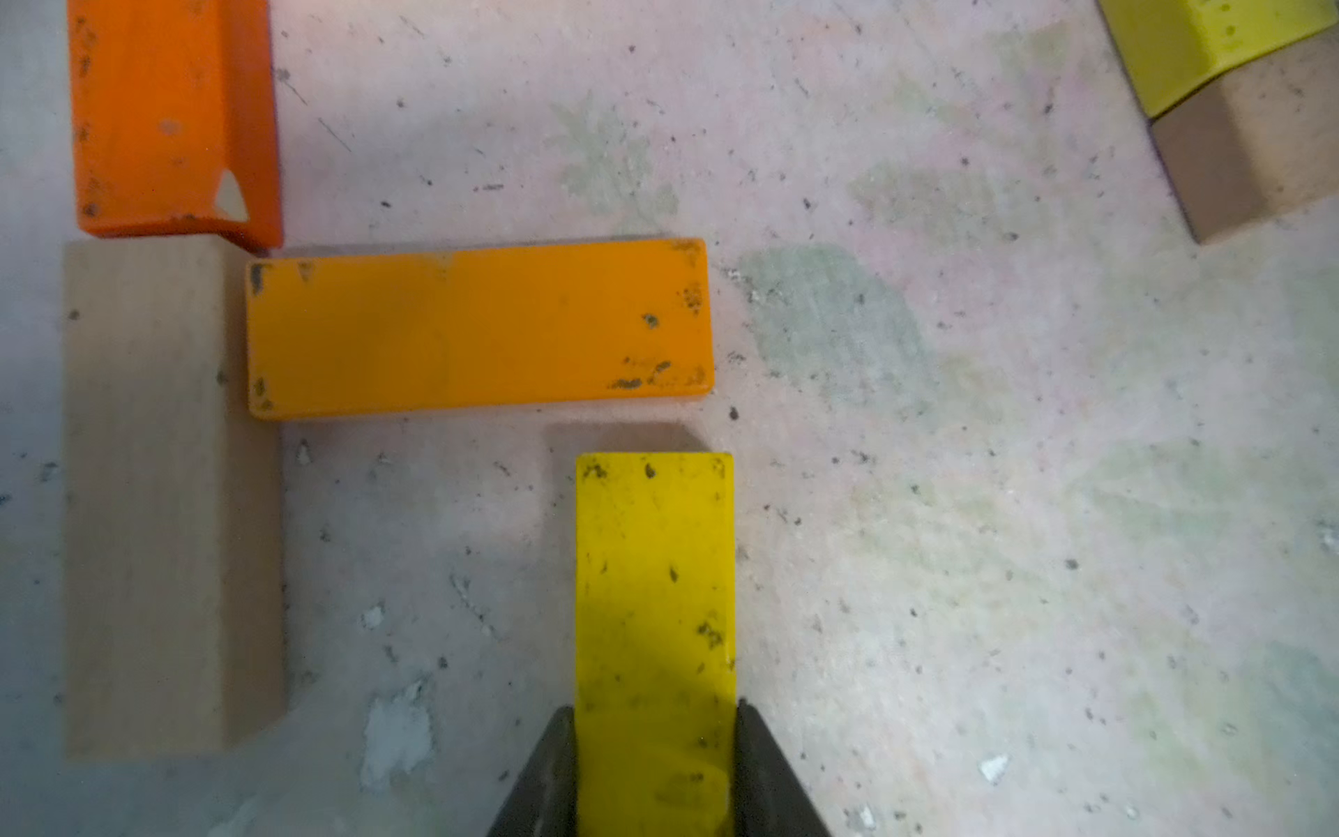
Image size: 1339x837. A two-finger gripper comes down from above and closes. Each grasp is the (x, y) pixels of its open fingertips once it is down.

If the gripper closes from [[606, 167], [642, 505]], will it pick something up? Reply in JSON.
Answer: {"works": true}

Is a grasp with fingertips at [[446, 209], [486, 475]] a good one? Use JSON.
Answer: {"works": true}

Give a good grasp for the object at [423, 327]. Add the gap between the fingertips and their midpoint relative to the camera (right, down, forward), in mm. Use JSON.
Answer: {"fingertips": [[490, 212], [501, 472]], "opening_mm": 50, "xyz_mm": [-32, -20, 96]}

